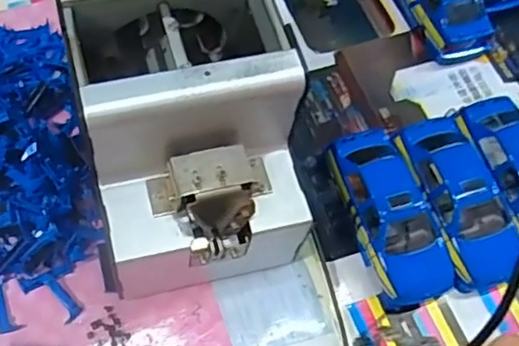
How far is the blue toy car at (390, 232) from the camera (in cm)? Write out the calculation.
Edge pixels: (353, 133), (423, 302)
Physical size ~ 12.9 cm
Size in the image = sqrt((423 - 353)**2 + (302 - 133)**2) = 183 px
Focal length ~ 610 px
Depth = focal length * physical size / size in the image = 610 * 12.9 / 183 = 43.0 cm
